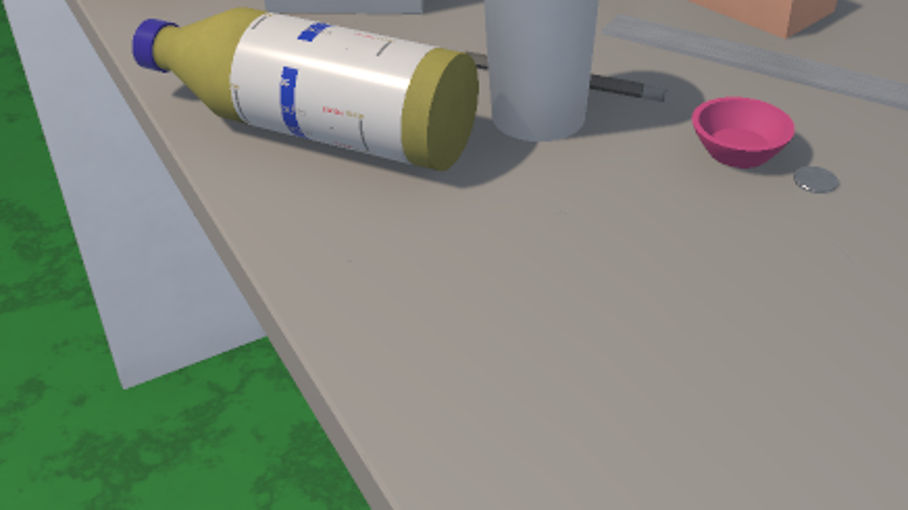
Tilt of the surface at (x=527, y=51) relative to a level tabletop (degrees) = 87
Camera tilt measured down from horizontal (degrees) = 39
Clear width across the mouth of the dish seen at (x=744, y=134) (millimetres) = 50
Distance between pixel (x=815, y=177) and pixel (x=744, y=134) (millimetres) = 52
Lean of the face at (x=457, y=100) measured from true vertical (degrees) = 0
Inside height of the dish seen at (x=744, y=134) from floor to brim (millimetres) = 14
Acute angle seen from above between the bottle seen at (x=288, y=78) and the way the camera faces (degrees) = 63
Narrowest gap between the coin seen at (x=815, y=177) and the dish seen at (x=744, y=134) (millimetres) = 14
